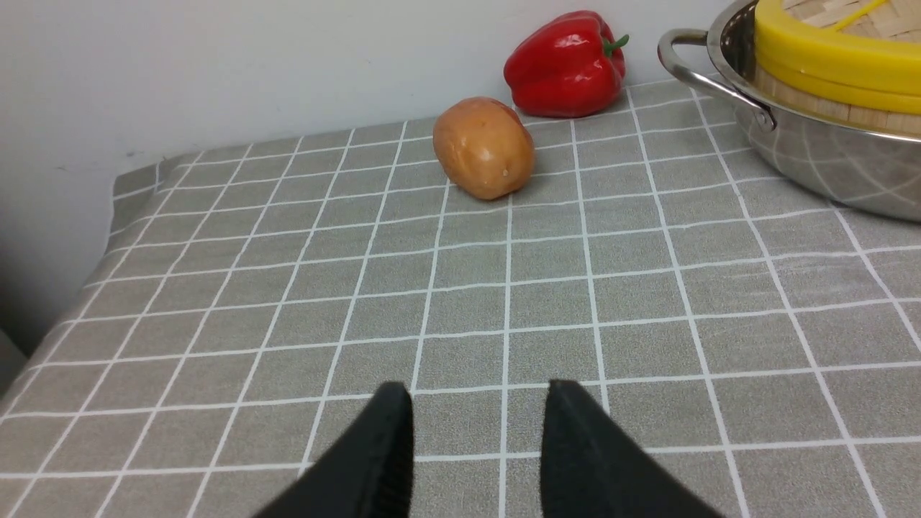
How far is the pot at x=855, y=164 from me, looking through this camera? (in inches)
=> 12.5 in
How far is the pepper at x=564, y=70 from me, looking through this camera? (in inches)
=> 18.8 in
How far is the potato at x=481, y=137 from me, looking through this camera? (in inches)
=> 16.1 in
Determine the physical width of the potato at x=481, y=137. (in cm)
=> 6.0 cm
